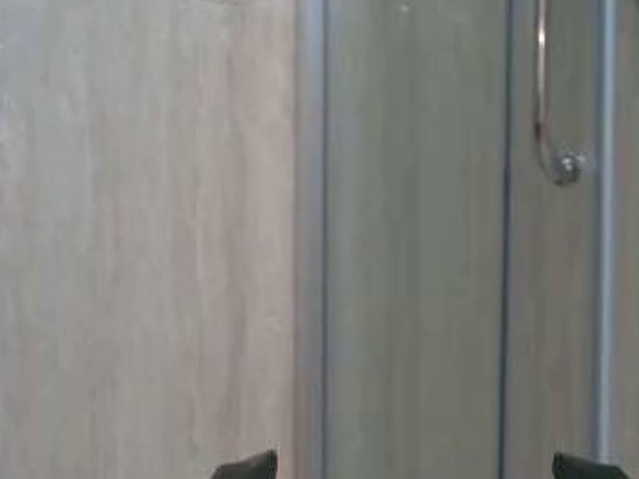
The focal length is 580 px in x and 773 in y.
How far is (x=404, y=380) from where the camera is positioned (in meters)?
0.632

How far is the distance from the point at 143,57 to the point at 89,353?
10.72 inches

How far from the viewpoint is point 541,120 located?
0.454 meters

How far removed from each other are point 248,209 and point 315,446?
262 millimetres

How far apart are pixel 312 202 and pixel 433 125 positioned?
0.813 ft

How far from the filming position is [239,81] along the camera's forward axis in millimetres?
785

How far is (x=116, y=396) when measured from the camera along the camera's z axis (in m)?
0.731

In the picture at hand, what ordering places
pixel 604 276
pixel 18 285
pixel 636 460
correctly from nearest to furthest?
pixel 604 276 < pixel 18 285 < pixel 636 460

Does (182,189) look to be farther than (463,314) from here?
Yes

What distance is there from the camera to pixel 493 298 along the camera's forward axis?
50.3 cm

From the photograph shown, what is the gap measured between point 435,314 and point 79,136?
0.437m

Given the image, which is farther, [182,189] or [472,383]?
[182,189]

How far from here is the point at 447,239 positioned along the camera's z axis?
0.568 meters

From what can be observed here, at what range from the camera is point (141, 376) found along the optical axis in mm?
742

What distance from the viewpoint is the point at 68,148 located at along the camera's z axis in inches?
27.72

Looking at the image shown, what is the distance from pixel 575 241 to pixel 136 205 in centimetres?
51.6

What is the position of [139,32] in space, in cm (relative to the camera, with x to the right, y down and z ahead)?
(-21.3, -18.5, 73.4)

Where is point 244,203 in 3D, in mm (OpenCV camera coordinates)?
(-97, -35, 791)

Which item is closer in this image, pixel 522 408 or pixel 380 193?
pixel 522 408

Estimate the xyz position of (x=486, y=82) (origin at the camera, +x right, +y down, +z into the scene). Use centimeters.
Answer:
(15.2, -10.6, 51.8)

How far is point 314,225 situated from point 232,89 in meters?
0.169

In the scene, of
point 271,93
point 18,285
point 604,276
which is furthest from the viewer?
point 271,93

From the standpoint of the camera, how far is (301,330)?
818 mm
